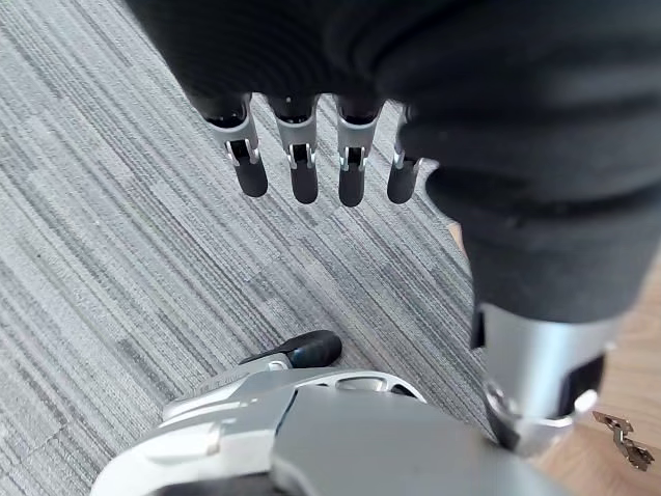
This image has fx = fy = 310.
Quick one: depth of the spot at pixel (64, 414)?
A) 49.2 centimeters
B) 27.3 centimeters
A
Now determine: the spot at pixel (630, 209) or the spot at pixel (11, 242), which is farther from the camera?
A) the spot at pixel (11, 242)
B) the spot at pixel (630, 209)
A
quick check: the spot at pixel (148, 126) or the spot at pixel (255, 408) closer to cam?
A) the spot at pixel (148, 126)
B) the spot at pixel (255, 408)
B
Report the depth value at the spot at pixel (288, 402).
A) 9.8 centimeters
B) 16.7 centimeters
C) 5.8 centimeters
A
